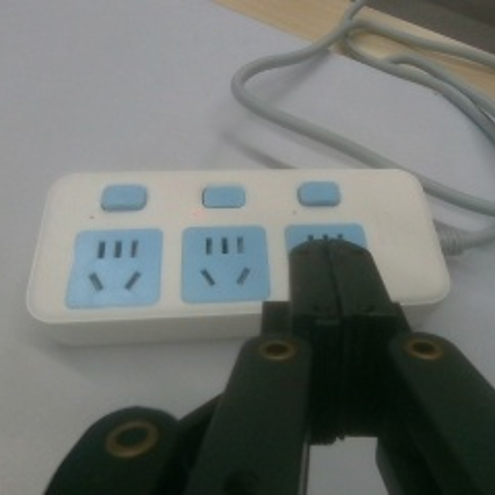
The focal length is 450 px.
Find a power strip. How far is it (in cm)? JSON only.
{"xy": [159, 267], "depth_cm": 17.5}
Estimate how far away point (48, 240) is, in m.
0.177
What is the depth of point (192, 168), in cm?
24.0
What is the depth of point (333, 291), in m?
0.091
